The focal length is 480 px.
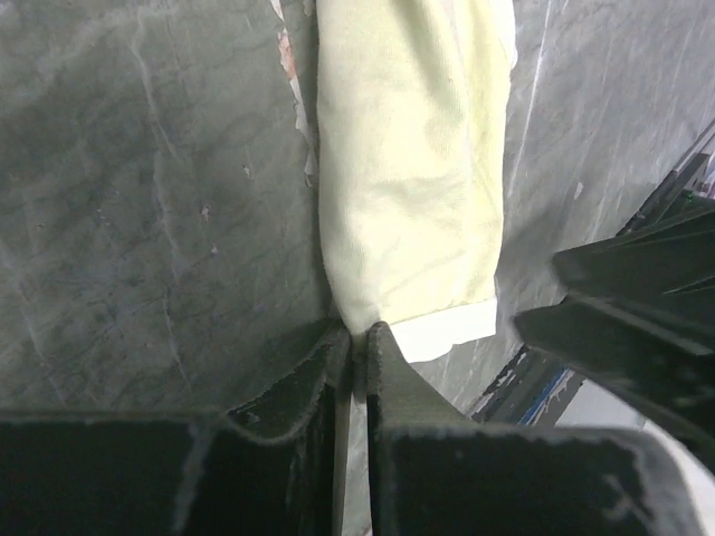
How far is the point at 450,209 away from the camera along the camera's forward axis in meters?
0.143

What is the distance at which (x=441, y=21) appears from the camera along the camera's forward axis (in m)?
0.120

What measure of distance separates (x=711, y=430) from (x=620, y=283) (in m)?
0.075

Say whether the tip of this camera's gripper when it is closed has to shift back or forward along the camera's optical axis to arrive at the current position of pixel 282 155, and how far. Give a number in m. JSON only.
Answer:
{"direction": "back", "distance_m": 0.032}

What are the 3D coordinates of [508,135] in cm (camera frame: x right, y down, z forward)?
(6.1, -5.3, 19.0)

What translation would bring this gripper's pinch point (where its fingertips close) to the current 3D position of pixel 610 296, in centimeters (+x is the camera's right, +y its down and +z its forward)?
(8.2, -0.9, 0.4)

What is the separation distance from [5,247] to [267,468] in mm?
68

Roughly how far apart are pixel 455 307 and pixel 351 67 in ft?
0.281

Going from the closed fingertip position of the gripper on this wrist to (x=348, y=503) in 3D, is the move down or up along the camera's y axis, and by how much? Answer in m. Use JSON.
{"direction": "down", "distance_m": 0.037}

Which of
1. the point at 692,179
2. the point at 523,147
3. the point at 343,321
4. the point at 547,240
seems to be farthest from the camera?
the point at 692,179

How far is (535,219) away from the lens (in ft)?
0.765

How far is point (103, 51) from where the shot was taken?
0.085 metres

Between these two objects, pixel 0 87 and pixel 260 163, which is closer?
pixel 0 87

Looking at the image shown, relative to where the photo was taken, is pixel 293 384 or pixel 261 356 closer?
pixel 293 384

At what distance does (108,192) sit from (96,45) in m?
0.025

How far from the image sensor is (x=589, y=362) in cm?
18.8

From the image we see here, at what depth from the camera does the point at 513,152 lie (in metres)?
0.197

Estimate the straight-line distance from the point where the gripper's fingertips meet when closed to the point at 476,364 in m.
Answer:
0.107

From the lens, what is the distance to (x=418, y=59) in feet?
0.398

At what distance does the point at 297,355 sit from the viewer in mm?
143

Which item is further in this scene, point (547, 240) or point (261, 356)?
point (547, 240)

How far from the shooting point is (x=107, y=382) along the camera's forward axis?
0.341 feet

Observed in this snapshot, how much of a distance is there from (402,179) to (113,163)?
0.068 metres

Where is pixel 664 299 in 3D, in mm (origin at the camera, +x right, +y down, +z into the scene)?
(100, 10, 151)

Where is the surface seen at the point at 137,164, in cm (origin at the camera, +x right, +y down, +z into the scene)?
(-4.2, -2.0, 9.5)

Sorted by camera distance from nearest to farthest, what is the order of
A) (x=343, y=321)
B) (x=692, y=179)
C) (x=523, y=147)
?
1. (x=343, y=321)
2. (x=523, y=147)
3. (x=692, y=179)

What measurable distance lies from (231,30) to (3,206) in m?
0.053
